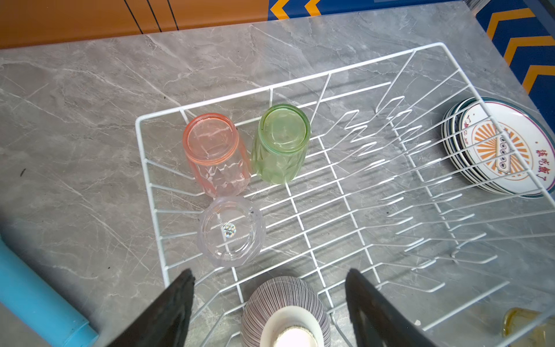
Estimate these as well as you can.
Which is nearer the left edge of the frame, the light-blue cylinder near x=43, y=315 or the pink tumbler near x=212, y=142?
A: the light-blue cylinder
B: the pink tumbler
A
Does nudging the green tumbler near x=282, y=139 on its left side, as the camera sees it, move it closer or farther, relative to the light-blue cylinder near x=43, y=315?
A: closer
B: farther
B
